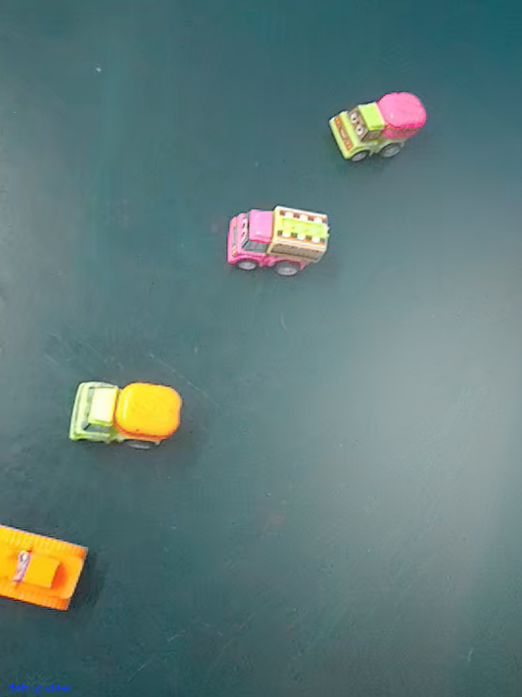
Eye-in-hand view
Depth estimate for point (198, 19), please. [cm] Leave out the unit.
44.5
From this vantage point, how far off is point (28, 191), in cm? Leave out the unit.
37.8
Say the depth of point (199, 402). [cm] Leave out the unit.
36.5
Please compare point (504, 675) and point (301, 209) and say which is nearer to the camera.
point (504, 675)
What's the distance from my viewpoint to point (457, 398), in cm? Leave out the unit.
40.5
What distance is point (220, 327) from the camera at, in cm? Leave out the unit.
38.2
